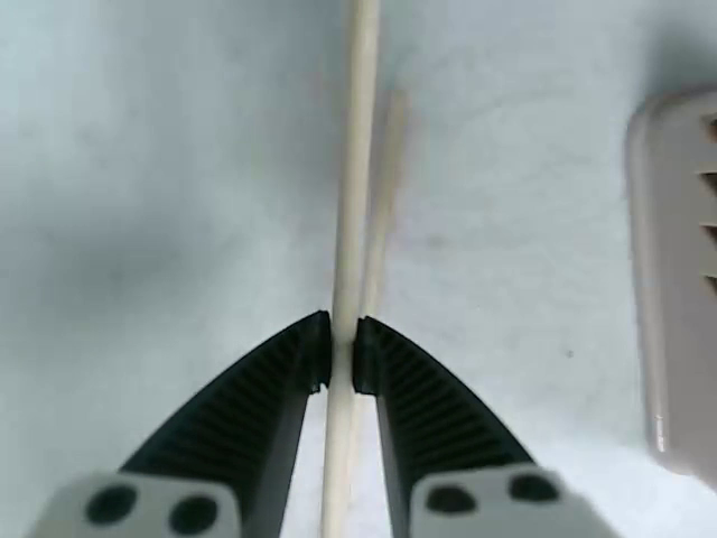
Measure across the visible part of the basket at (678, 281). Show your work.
Actual size ~ 14.0 cm
Edge pixels: (671, 94), (671, 470)
Apparent size = 470 - 94 = 376 px
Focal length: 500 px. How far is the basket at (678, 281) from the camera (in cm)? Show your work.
Depth = focal length * actual size / apparent size = 500 * 14.0 / 376 = 18.6 cm
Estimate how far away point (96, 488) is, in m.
0.076
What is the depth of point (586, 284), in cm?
18.3
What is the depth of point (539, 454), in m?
0.190
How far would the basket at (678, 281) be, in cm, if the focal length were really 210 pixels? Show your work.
Depth = focal length * actual size / apparent size = 210 * 14.0 / 376 = 7.8 cm
